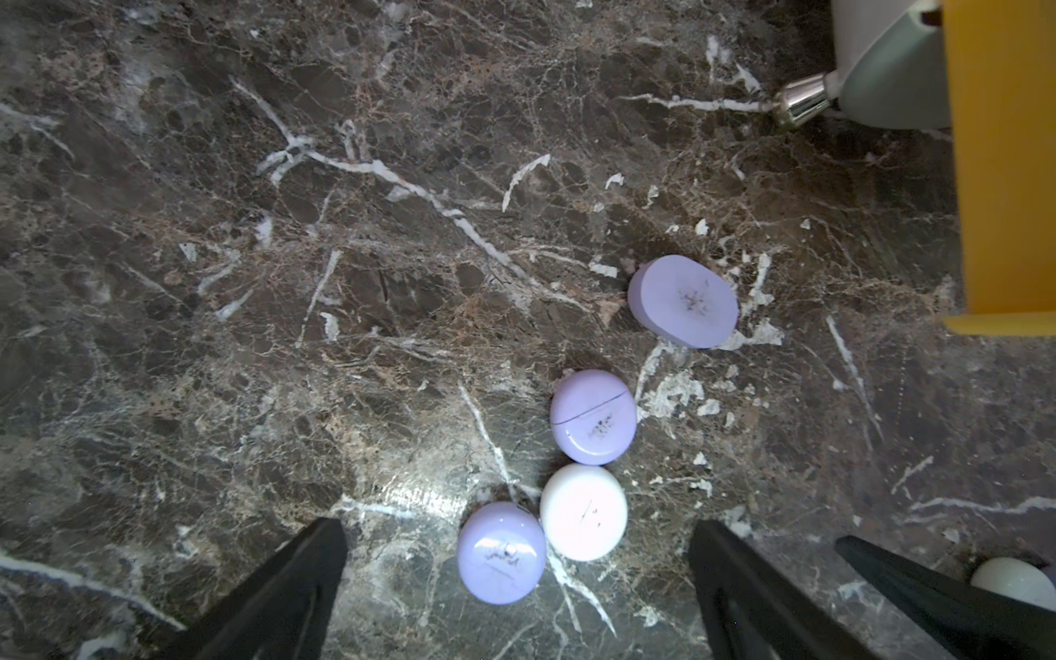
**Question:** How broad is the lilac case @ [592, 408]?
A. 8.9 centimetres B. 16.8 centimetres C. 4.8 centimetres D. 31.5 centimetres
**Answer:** C

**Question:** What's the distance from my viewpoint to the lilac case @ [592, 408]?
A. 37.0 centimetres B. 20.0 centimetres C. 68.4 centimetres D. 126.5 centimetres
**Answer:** B

